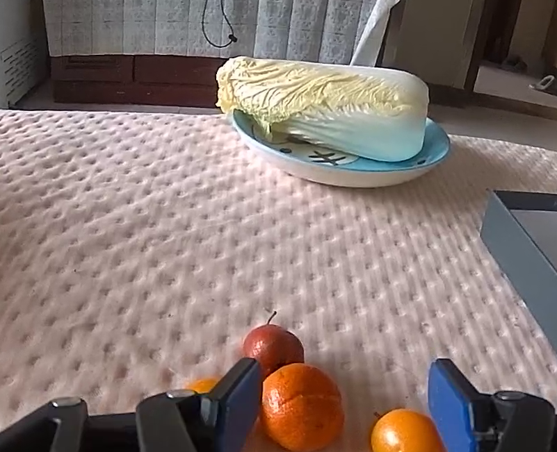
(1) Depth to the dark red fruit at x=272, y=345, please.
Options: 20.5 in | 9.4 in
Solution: 9.4 in
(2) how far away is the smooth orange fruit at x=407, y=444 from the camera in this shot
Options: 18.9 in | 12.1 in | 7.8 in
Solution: 7.8 in
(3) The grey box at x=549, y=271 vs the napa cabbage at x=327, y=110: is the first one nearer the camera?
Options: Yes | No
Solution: Yes
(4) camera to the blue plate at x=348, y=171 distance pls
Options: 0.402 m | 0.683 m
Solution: 0.402 m
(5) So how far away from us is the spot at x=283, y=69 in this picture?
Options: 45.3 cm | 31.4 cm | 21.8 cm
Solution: 45.3 cm
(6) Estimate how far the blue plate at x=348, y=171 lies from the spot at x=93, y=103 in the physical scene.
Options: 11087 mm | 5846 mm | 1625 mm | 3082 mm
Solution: 1625 mm
